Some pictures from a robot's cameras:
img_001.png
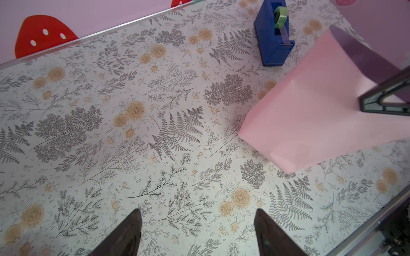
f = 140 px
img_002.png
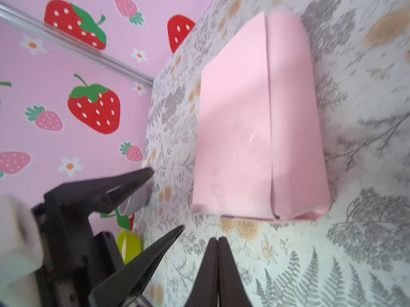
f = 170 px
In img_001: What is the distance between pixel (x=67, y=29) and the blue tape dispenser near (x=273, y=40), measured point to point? around 54 cm
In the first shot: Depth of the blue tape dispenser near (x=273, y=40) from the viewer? around 37 cm
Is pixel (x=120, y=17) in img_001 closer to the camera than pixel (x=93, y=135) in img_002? yes
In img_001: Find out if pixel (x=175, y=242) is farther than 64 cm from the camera no
